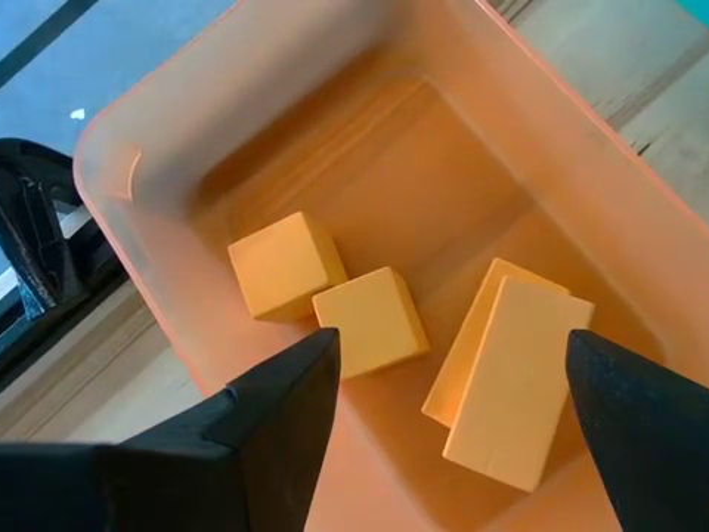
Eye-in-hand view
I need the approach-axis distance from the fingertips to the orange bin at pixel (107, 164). 62 mm
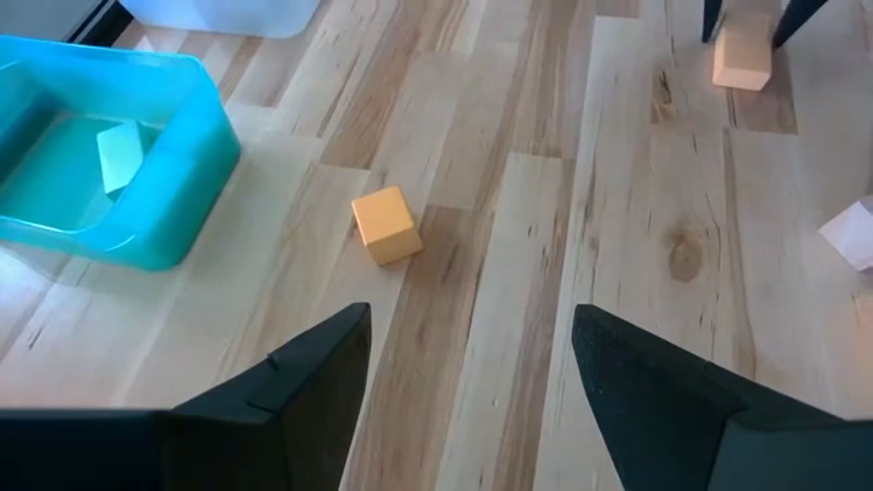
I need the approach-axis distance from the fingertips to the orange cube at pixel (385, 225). 136 mm
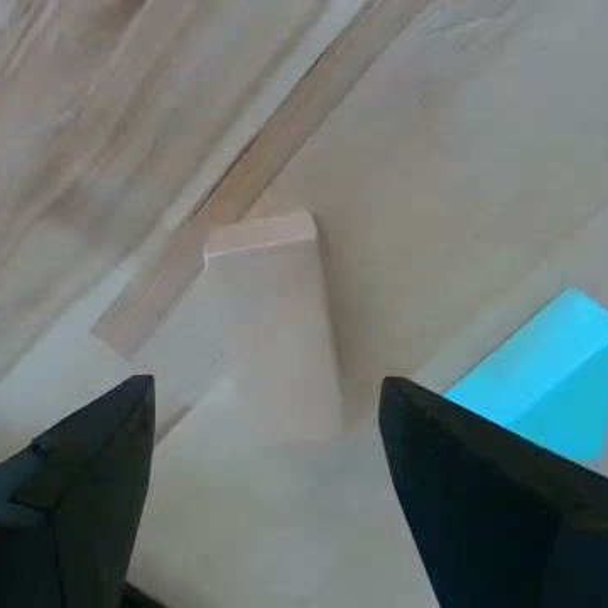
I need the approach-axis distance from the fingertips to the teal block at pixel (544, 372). 44 mm
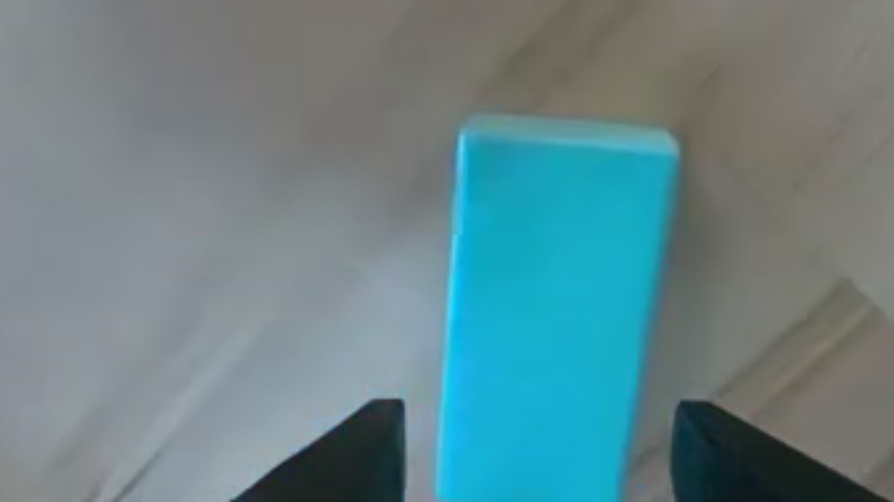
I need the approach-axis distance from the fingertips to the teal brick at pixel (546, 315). 19 mm
